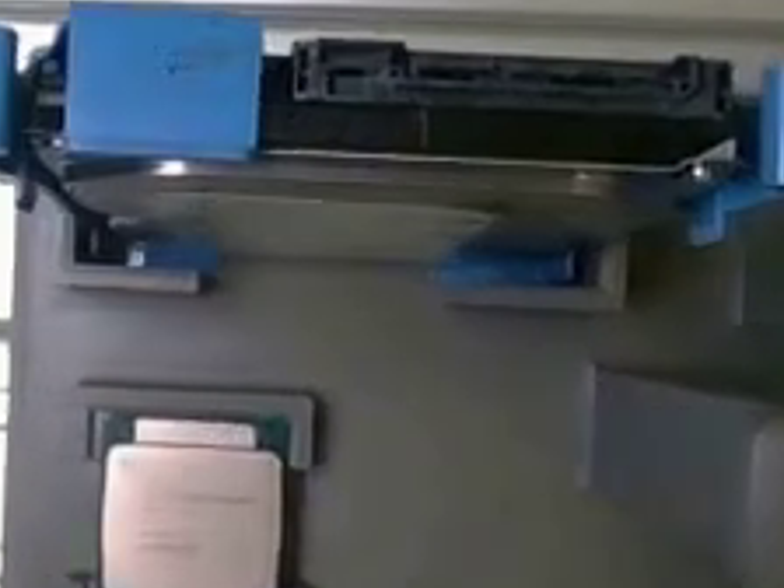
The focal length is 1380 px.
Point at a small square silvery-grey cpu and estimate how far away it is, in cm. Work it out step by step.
Location: (194, 512)
Edges: (101, 530), (280, 537)
Apparent span = √((280 - 101)² + (537 - 530)²) = 179 px
Physical span ≈ 4.2 cm
Depth = focal length × physical span / apparent span = 1380 × 4.2 / 179 = 32.4 cm
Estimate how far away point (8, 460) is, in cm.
34.2
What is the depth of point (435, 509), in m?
0.34
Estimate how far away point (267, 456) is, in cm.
32.7
